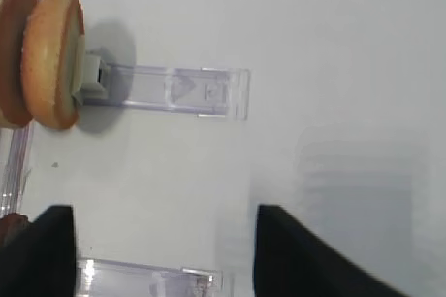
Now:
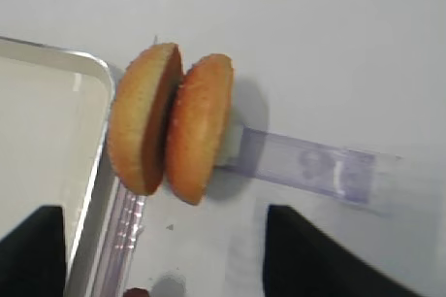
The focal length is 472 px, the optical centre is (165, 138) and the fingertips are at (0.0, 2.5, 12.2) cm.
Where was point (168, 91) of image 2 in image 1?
[17, 25]
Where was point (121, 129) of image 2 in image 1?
out of view
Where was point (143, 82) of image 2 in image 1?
out of view
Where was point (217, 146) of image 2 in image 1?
[58, 63]
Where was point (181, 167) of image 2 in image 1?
[30, 88]
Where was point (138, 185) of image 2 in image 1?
out of view
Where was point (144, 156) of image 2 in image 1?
out of view
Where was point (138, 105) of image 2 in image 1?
out of view
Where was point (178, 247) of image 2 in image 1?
[65, 181]
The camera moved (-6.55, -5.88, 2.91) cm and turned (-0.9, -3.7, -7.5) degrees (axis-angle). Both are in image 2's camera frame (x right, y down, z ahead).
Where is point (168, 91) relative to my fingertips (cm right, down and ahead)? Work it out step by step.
Match in image 1: (17, 25)
Lens distortion: small
Corrected for the turn = (17, 25) rotated by (0.9, 3.7, 7.5) degrees = (65, 3)
Disparity in x = 65 − 168 = -103 px
Pixels from centre = 65 − 165 = -100 px
Depth = (focal length × move right − pixels from centre × move ahead) ÷ disparity = (472 × (-6.55) − (-100) × 2.91) ÷ (-103) = (-3091.6 − (-291)) ÷ (-103) = -2800.6 ÷ (-103) = 27.2 cm
Right of the camera = (x − centre x) × depth ÷ focal length = (168 − 165) × 27.2 ÷ 472 = 0.2 cm
Down from the camera = (y − centre y) × depth ÷ focal length = (91 − 138) × 27.2 ÷ 472 = -2.7 cm
From the fingertips = (right, down, depth) − fingertips = (0.2, -2.7, 27.2) − (0.0, 2.5, 12.2) = (0.2, -5.2, 15.0) cm
Between the fingers? no
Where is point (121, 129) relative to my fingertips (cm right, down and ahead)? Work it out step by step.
Match in image 1: out of view, so can't triangulate
Estimated depth ≈ 25.2 cm
Right of the camera = (x − centre x) × depth ÷ focal length = (121 − 165) × 25.2 ÷ 472 = -2.3 cm
Down from the camera = (y − centre y) × depth ÷ focal length = (129 − 138) × 25.2 ÷ 472 = -0.5 cm
From the fingertips = (right, down, depth) − fingertips = (-2.3, -0.5, 25.2) − (0.0, 2.5, 12.2) = (-2.3, -3.0, 13.0) cm
Between the fingers? no
